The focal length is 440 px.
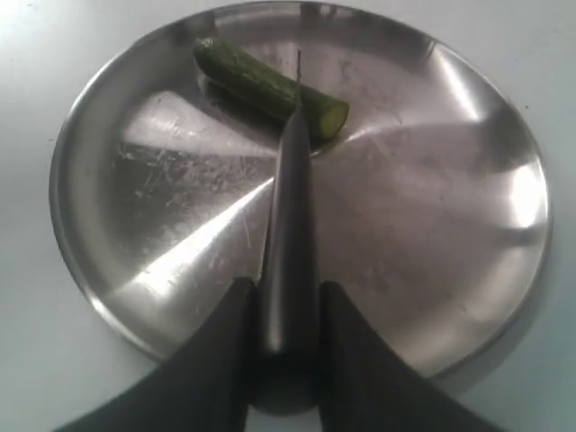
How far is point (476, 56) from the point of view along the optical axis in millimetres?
319

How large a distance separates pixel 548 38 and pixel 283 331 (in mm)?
346

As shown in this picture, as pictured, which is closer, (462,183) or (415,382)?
(415,382)

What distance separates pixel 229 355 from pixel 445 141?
0.733 ft

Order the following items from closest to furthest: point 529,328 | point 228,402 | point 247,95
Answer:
1. point 228,402
2. point 529,328
3. point 247,95

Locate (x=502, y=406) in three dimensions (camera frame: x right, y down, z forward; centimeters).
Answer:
(9.1, 8.9, 18.9)

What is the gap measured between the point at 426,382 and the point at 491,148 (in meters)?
0.22

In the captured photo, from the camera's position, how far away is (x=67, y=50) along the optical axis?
311mm

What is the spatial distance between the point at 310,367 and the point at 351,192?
0.558ft

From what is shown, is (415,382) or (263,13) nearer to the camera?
(415,382)

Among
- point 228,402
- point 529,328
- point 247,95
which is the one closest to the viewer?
point 228,402

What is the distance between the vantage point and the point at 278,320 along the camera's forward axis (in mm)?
87

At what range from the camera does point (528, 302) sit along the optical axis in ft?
0.70

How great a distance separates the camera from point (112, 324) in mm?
203

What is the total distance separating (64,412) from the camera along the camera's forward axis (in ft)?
0.61

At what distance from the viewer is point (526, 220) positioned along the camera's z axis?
0.23 metres

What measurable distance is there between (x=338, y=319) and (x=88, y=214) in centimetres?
17.9

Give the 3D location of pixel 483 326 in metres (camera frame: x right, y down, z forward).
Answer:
(0.090, 0.059, 0.205)

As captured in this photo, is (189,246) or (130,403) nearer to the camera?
(130,403)

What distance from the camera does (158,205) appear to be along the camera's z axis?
0.770ft

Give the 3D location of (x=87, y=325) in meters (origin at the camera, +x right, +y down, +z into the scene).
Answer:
(-0.091, 0.059, 0.205)

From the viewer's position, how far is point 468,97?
0.28m

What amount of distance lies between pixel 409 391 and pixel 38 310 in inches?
7.76
